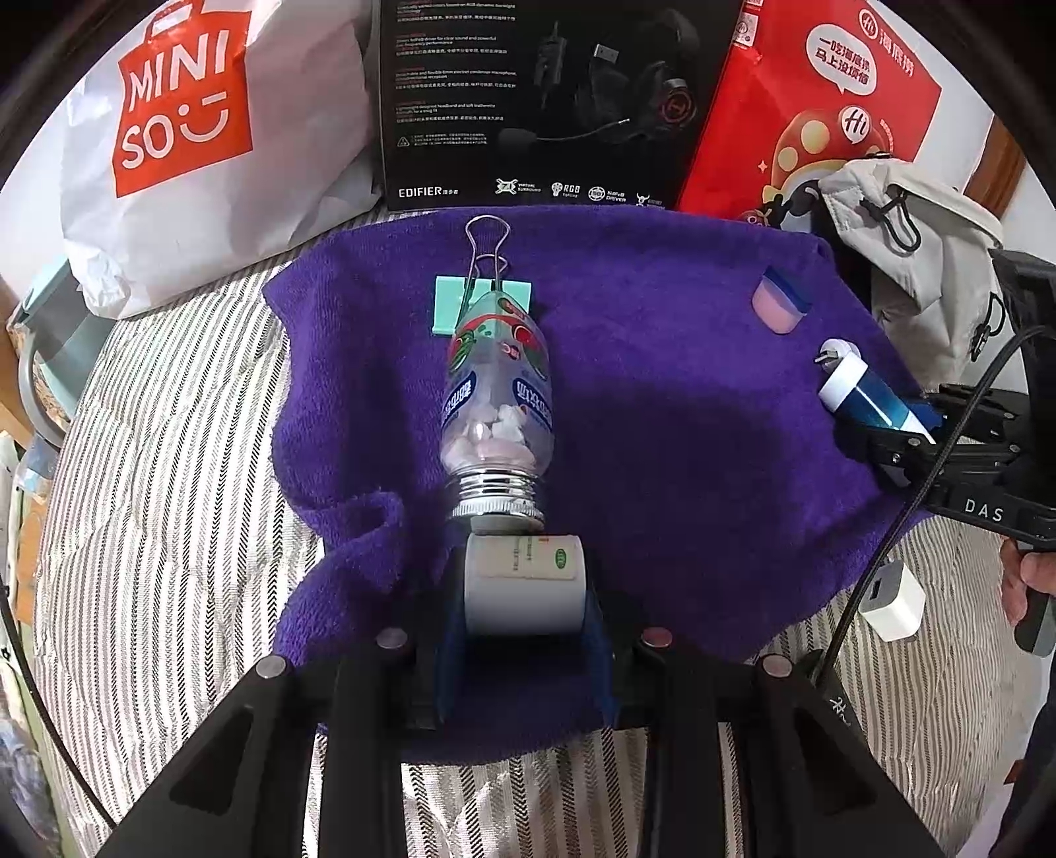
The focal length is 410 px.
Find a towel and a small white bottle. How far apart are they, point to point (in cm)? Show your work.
Towel: pixel (660, 410), depth: about 16.4 cm
Small white bottle: pixel (525, 581), depth: about 9.4 cm
Offset in the image plane: about 7.6 cm
Depth offset = 16.4 - 9.4 = 7.0 cm
Total distance = sqrt(offset in the image plane^2 + depth offset^2) = sqrt(7.6^2 + 7.0^2) = 10.3 cm
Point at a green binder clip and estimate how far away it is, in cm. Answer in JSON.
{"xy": [449, 301], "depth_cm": 16.2}
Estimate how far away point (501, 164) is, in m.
0.209
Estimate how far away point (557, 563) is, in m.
0.098
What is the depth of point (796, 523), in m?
0.145
